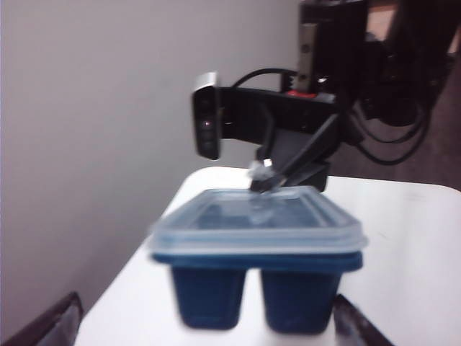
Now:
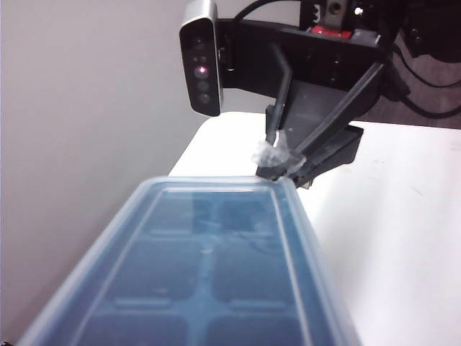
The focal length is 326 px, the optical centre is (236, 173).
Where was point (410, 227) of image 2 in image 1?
[381, 266]
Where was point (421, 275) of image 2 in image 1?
[394, 308]
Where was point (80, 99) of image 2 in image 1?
[69, 154]
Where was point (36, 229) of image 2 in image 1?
[15, 283]
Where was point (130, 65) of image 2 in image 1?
[118, 123]
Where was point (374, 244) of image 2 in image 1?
[352, 282]
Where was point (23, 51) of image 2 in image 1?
[21, 110]
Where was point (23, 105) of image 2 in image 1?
[16, 159]
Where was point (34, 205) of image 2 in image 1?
[16, 258]
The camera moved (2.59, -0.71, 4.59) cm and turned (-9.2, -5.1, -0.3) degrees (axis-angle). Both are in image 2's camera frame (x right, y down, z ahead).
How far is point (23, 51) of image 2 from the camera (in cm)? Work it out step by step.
In image 1: (21, 110)
Lens distortion: small
Corrected for the turn = (21, 110) rotated by (9.2, 5.1, 0.3) degrees = (53, 57)
Disparity in x = 53 - 23 = 30 px
Pixels from centre = 53 - 236 = -183 px
Depth = (focal length * move right - pixels from centre * move ahead) / disparity = (326 * 2.59 - (-183) * 4.59) / 30 = (844.34 - (-839.97)) / 30 = 1684.31 / 30 = 56.1 cm
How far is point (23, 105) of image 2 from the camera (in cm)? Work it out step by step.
In image 1: (16, 159)
Lens distortion: small
Corrected for the turn = (16, 159) rotated by (9.2, 5.1, 0.3) degrees = (52, 107)
Disparity in x = 52 - 23 = 29 px
Pixels from centre = 52 - 236 = -184 px
Depth = (focal length * move right - pixels from centre * move ahead) / disparity = (326 * 2.59 - (-184) * 4.59) / 29 = (844.34 - (-844.56)) / 29 = 1688.9 / 29 = 58.2 cm
